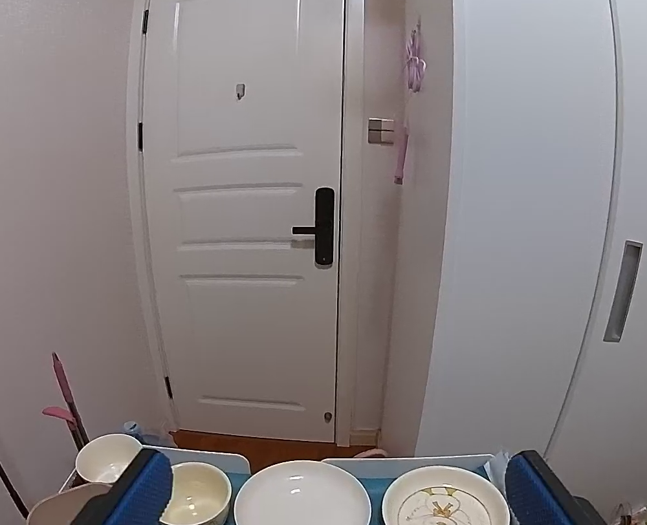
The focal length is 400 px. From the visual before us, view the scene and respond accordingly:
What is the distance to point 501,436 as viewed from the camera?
0.720 meters

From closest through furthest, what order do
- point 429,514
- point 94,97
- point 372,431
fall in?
point 429,514 < point 94,97 < point 372,431

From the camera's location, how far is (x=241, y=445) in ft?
5.352

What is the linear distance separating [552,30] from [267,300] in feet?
4.305

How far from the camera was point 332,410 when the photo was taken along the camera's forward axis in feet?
5.355

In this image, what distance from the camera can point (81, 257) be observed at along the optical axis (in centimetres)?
120.4

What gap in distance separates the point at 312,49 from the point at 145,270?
1.086 metres

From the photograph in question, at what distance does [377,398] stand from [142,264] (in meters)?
1.147

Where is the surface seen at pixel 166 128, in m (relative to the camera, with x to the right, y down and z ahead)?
(-0.603, -0.544, 1.412)

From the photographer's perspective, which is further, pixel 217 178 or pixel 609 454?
pixel 217 178

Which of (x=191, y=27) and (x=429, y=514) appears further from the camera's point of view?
(x=191, y=27)

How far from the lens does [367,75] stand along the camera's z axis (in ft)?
4.366

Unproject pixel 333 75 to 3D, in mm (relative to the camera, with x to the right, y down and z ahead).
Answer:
(30, -686, 1335)

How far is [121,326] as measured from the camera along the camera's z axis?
1426 mm

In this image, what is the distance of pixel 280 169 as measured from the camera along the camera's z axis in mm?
1422

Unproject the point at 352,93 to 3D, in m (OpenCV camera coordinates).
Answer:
(0.096, -0.617, 1.346)

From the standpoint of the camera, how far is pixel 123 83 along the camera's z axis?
1347mm

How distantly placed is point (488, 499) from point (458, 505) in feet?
0.153

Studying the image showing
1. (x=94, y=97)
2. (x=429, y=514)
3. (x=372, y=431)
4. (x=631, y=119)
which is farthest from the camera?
(x=372, y=431)

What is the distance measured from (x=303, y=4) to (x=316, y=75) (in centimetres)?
31.6

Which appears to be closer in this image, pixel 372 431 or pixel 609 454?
pixel 609 454

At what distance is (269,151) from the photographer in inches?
55.57

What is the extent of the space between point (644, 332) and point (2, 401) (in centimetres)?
157.6
